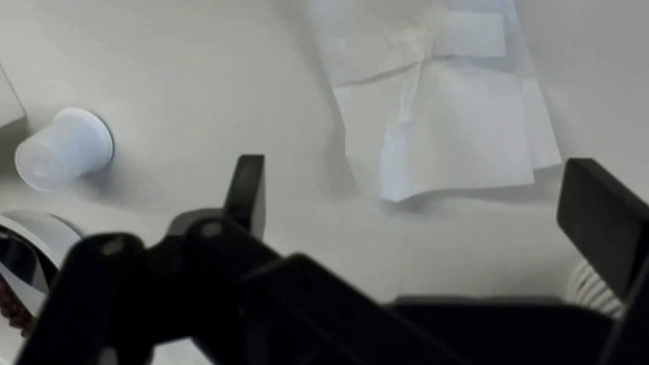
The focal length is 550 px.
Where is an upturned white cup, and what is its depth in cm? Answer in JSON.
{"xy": [65, 148], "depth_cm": 36.3}
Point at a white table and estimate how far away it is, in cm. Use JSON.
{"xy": [168, 12], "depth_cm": 35.3}
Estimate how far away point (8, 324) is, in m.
0.457
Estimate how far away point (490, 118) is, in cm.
31.6
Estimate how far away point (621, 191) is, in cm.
13.3
